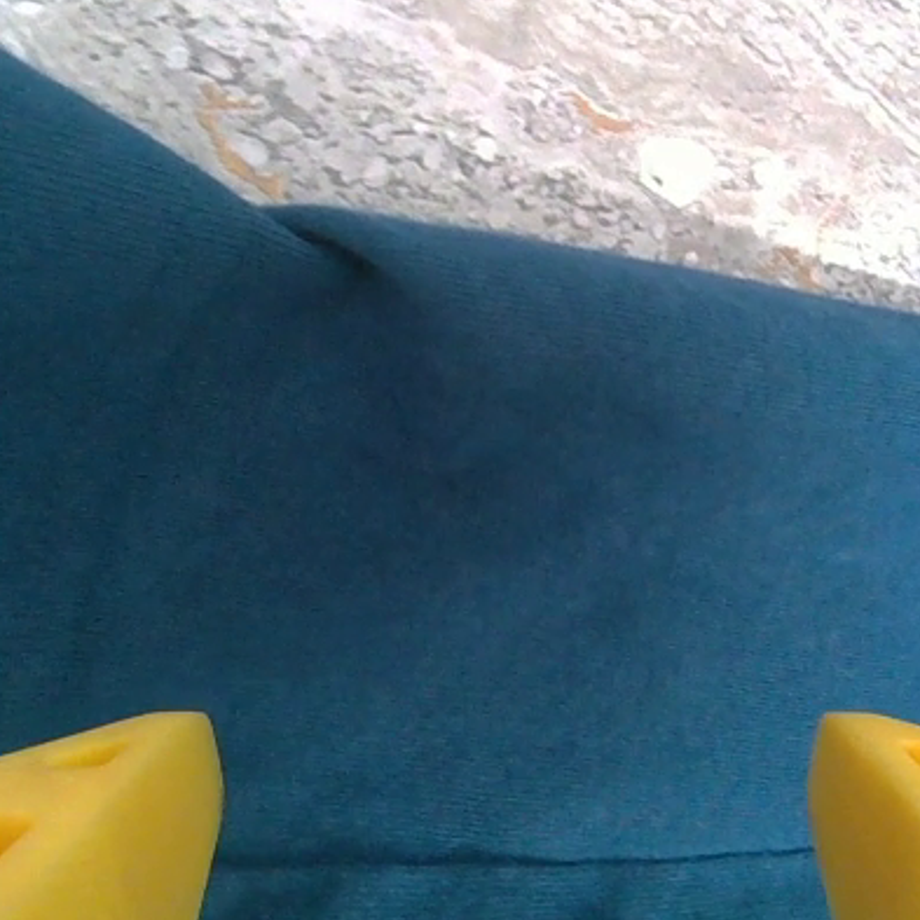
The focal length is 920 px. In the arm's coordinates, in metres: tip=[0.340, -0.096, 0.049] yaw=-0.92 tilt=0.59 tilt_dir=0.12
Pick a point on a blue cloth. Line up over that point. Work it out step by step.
Blue cloth: pixel (518, 541)
Spot straight below the gripper: (448, 704)
Gap right in the picture ≈ 0.009 m
Gap up in the picture ≈ 0.021 m
Picture right, in the arm's axes = (cos(yaw), sin(yaw)) = (cos(-0.92), sin(-0.92)) = (0.606, -0.796)
Picture up, in the arm's axes = (-sin(yaw), cos(yaw)) = (0.796, 0.606)
Move = gap right × picture right + gap up × picture up = 0.009 × (0.606, -0.796) + 0.021 × (0.796, 0.606) = (0.022, 0.006) m
Goal = tip + move = (0.340, -0.096) + (0.022, 0.006) = (0.362, -0.090) m
Distance to move = √(0.022² + 0.006²) = 0.023 m
Lined up before moving (within 0.02 m)? 0.023 ≥ 0.02, so no
